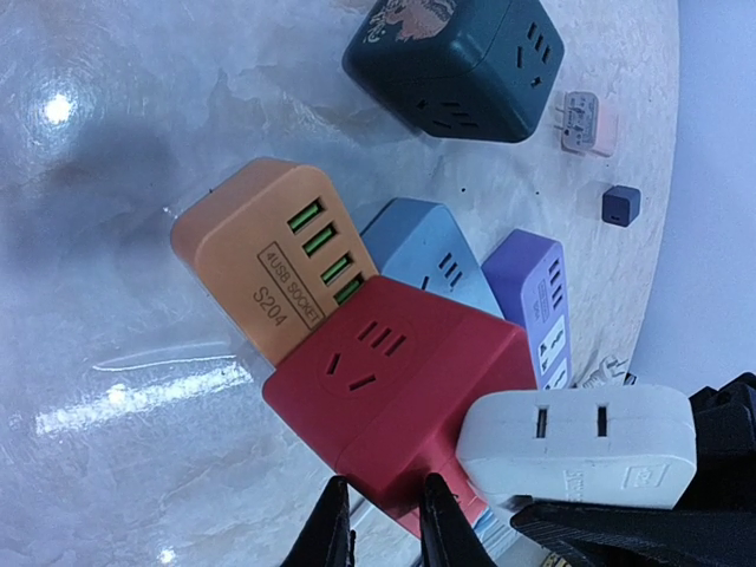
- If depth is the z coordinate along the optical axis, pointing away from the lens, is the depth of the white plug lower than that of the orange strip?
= yes
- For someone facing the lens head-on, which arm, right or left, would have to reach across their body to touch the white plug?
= right
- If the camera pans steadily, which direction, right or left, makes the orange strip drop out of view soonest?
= right
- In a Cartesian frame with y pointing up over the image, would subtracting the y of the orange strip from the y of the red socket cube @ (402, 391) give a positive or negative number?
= negative
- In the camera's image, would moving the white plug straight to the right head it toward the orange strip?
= no
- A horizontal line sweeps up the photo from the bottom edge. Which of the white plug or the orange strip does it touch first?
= the white plug
